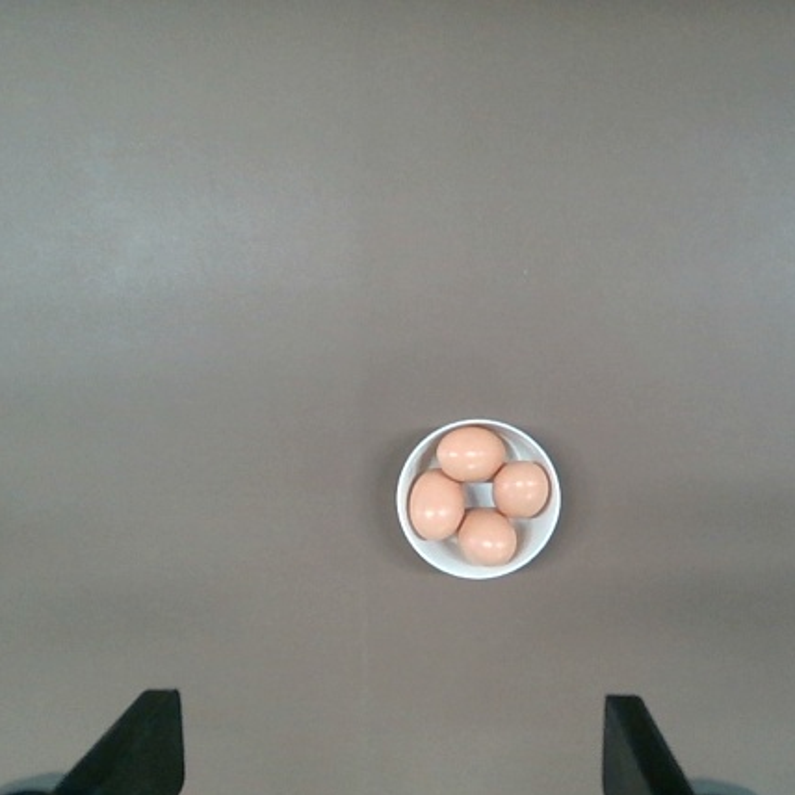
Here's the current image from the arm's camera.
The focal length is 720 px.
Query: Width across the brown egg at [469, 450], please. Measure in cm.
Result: Around 4.9 cm
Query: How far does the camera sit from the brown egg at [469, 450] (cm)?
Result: Around 51.8 cm
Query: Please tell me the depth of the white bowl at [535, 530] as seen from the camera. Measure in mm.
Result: Around 539 mm
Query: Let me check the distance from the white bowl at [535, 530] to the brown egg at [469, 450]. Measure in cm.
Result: Around 8.1 cm
